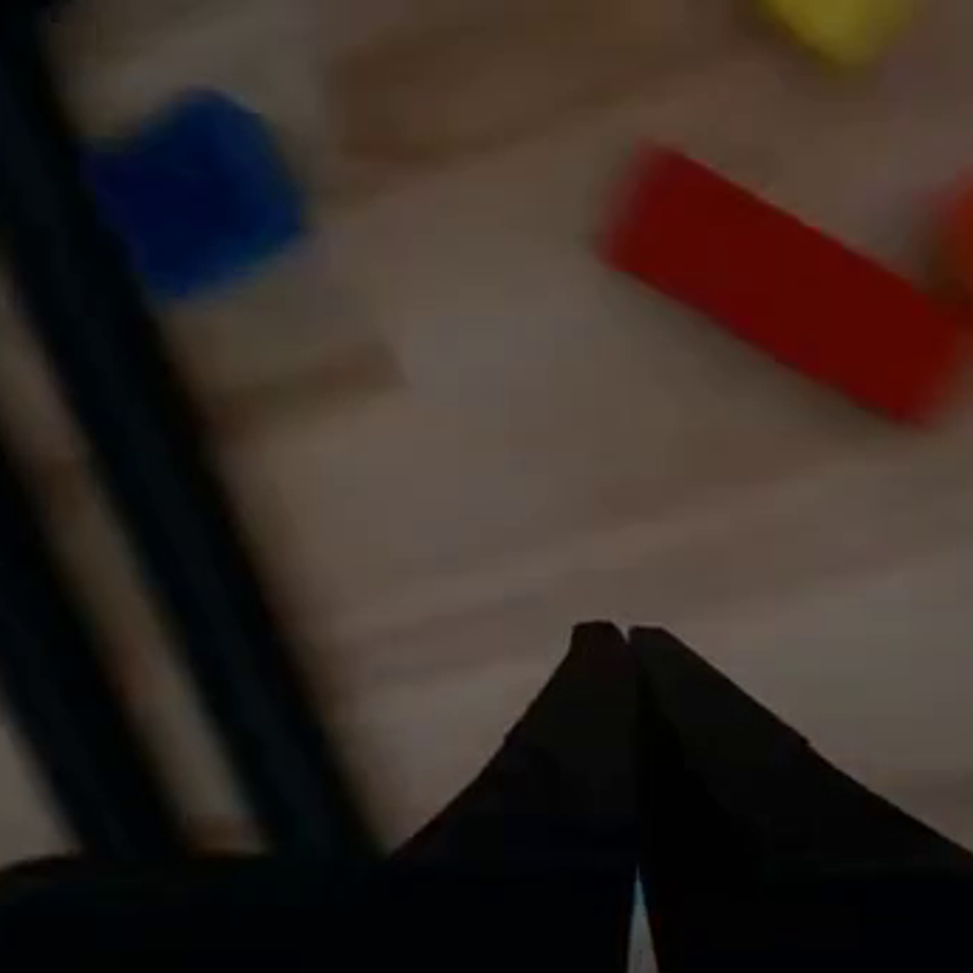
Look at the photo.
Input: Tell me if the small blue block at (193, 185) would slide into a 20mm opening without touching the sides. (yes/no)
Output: no
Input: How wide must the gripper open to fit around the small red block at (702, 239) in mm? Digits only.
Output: 24
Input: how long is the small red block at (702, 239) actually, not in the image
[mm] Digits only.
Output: 74
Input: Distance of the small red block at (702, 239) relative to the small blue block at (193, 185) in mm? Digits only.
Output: 107
